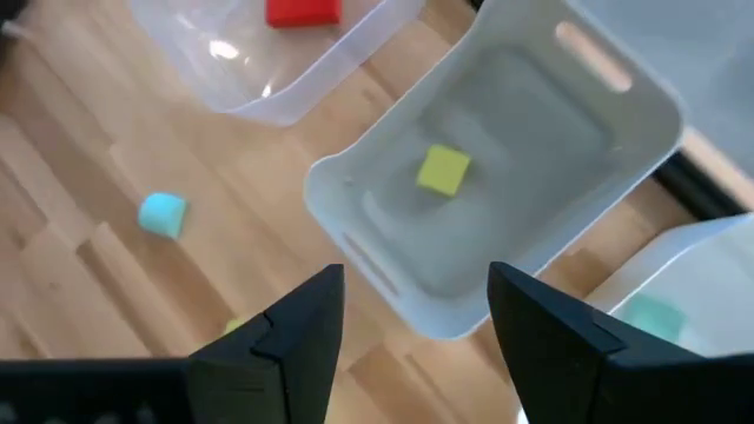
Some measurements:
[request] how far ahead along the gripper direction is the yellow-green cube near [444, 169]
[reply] About 176 mm
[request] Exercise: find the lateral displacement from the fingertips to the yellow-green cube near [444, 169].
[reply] 33 mm right
